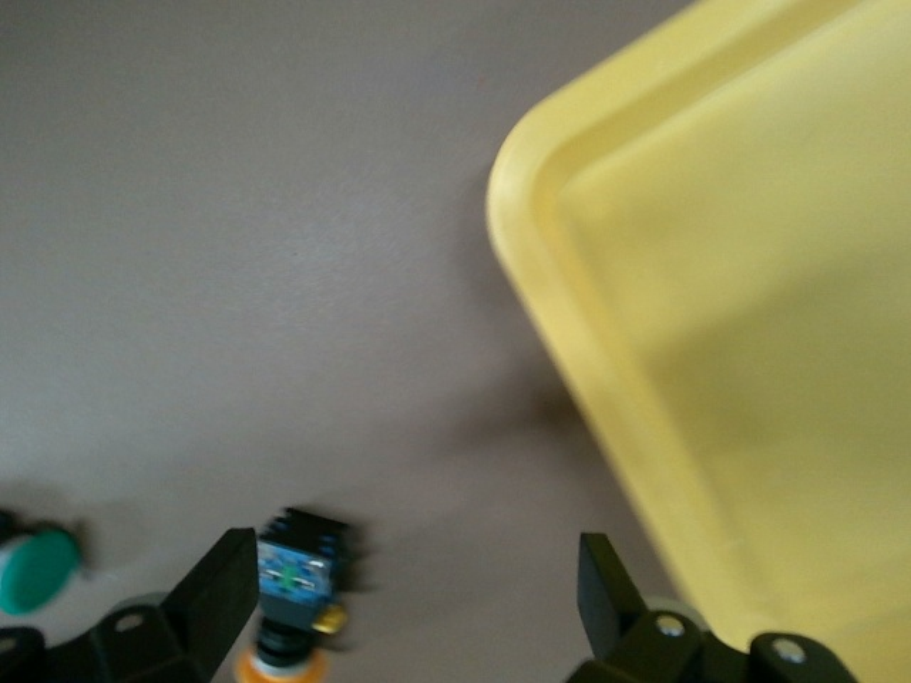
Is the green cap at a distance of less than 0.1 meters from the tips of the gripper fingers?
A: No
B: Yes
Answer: A
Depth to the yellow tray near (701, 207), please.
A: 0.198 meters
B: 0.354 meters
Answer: A
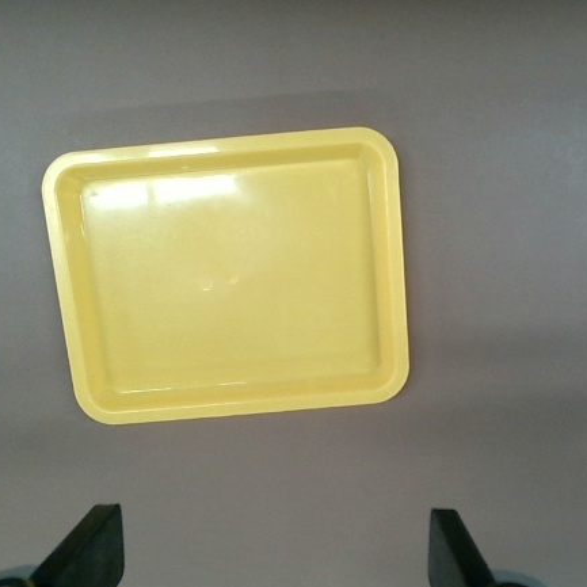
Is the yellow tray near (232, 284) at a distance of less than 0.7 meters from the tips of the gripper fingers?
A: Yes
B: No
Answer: A
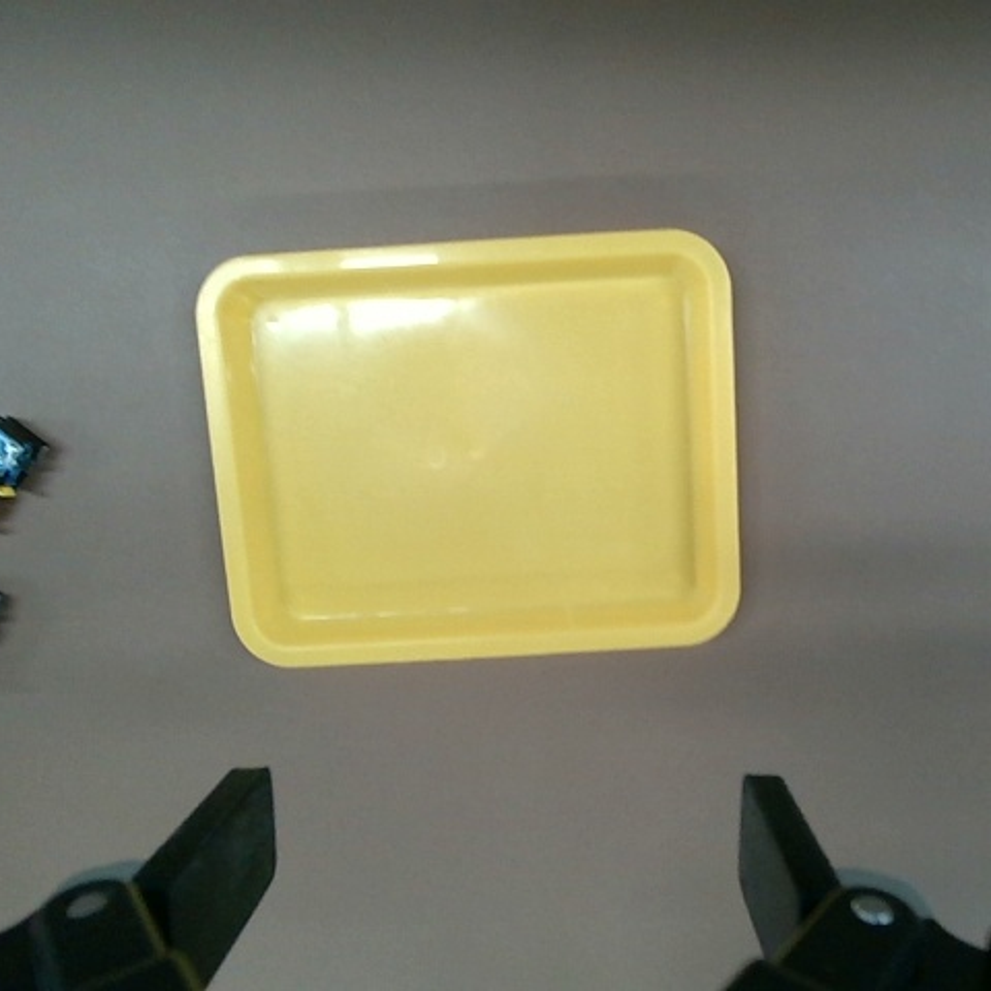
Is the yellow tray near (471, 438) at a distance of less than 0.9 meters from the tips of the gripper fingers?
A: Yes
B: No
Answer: A
